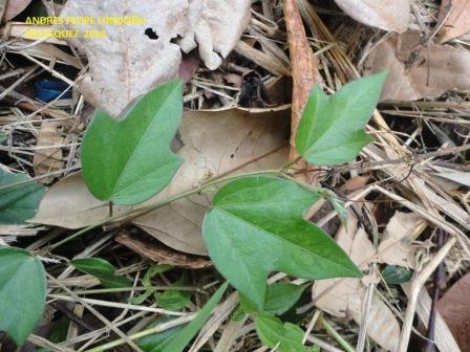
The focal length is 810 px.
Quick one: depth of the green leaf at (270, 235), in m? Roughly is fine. 0.32
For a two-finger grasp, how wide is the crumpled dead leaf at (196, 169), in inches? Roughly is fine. 2
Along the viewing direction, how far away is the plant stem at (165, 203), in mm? 329
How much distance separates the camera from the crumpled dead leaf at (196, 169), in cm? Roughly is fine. 35
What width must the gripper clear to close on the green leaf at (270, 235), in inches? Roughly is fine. 2
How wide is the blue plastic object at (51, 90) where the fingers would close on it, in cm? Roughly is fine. 1
